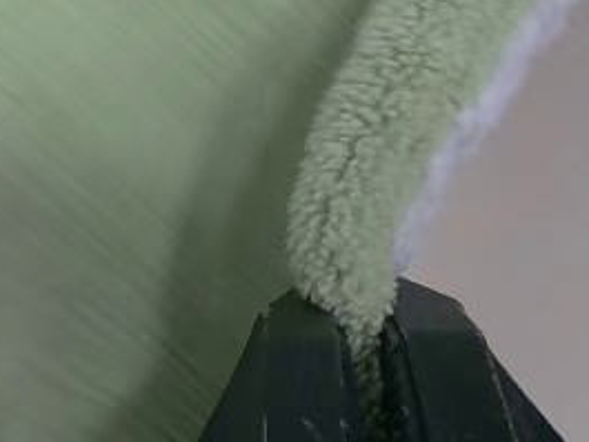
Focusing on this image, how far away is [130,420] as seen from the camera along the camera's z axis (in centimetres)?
10.0

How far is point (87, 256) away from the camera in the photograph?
0.347ft

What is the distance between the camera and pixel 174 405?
0.100 m

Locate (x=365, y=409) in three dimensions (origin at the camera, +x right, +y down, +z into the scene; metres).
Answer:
(0.006, 0.016, 0.076)

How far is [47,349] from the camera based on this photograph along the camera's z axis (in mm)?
104

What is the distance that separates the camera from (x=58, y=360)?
10.4 centimetres

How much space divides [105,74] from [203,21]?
14 mm

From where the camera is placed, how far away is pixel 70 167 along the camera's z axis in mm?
109

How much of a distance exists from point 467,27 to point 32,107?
5.6 centimetres

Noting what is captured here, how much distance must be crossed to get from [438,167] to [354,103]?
0.41 inches

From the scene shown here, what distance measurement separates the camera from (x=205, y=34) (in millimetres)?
112

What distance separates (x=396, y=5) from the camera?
0.299 ft

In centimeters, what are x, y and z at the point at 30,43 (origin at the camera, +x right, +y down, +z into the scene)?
(-3.4, -2.3, 11.4)

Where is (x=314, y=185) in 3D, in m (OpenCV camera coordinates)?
(0.002, -0.003, 0.084)

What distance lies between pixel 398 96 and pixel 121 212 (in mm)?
39

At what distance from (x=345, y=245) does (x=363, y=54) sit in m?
0.022

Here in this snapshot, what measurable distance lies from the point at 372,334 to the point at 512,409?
0.56 inches

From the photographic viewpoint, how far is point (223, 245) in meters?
0.102
